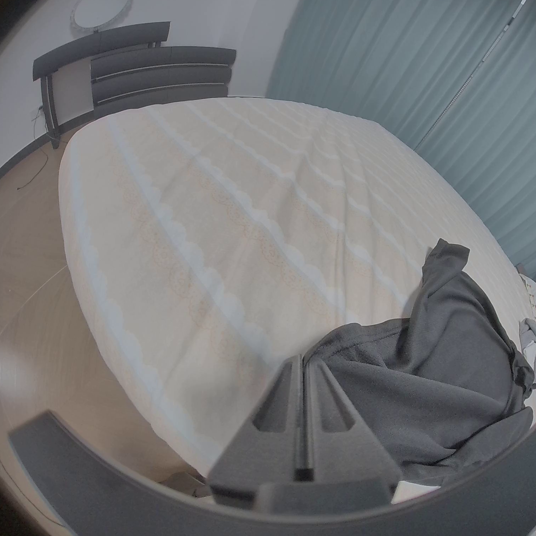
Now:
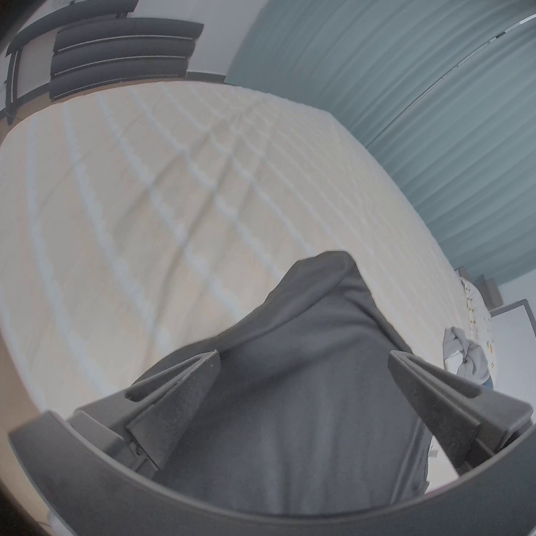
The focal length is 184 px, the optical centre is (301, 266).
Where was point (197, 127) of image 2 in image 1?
[299, 136]
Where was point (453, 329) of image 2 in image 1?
[526, 321]
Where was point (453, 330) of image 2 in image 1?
[526, 322]
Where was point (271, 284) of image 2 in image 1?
[411, 272]
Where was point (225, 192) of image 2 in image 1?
[351, 192]
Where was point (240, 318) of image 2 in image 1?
[402, 301]
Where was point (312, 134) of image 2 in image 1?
[377, 143]
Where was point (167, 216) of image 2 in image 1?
[318, 209]
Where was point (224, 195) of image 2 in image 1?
[352, 195]
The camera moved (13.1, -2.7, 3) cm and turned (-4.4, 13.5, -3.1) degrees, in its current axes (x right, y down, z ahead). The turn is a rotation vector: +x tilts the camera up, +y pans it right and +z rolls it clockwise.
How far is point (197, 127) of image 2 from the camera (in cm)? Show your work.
Same point in image 1: (299, 136)
Lens distortion: too large to triangulate
Depth by eye ≈ 26.2 cm
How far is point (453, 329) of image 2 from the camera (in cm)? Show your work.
Same point in image 1: (526, 321)
Lens distortion: too large to triangulate
Depth by eye ≈ 49.8 cm
